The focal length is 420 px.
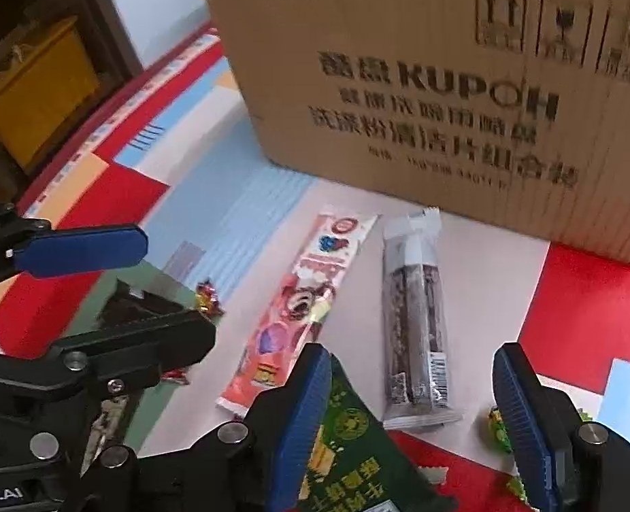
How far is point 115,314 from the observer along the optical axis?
0.744 feet

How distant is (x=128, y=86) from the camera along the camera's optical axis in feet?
1.420

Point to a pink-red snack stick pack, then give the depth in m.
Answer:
[296, 309], 0.197 m

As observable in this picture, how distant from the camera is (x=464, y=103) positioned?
15.0 centimetres

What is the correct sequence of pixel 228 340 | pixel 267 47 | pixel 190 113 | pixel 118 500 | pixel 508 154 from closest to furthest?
1. pixel 118 500
2. pixel 508 154
3. pixel 267 47
4. pixel 228 340
5. pixel 190 113

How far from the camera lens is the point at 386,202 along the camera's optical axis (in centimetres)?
23.6

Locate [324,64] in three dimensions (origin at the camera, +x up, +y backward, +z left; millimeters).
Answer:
(85, -174, -1)

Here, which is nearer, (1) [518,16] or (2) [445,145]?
(1) [518,16]

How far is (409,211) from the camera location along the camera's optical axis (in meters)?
0.228

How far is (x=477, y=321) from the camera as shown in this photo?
0.183 m

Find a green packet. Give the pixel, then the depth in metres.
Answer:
(365, 486), 0.132 metres

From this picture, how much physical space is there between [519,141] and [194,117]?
0.283m

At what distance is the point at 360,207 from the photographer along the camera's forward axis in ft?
0.785

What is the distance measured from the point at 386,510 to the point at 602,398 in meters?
0.106

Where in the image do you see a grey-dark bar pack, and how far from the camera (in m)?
(416, 316), 0.177 m

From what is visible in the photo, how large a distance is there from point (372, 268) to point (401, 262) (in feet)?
0.075

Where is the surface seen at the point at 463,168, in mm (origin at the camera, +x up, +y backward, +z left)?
(41, -182, -68)

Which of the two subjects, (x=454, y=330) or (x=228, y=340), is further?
(x=228, y=340)

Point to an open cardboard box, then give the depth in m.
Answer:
[473, 78], 0.137 m

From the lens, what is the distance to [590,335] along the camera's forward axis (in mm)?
161

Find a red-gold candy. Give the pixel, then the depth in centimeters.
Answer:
[208, 299], 22.3 centimeters

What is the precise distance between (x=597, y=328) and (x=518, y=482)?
0.083 metres
